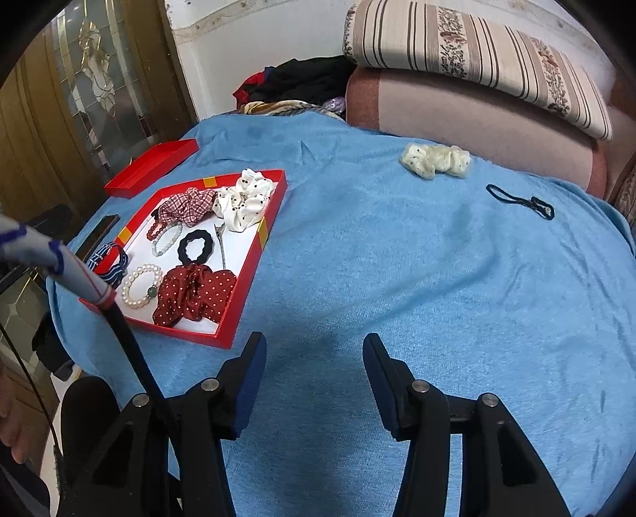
Query: Estimate depth: the surface at [419, 99]. In inches, please.
Result: ~16.8 inches
Query: What distance is the surface at [154, 124] from the camera at (inches)?
Result: ~31.0 inches
Query: I want to know how far the surface at [135, 107] is from the camera. In inches, please.
Result: ~25.8 inches
Query: Now determine: the surface at [358, 402] or the surface at [377, 341], which is farther from the camera?
Result: the surface at [358, 402]
Query: distance the surface at [419, 99] and the surface at [358, 402]
In inches, please.
Result: ~24.1 inches
Query: I'd like the distance from the camera to the surface at [179, 357]. In inches, please.
Result: ~7.9 inches
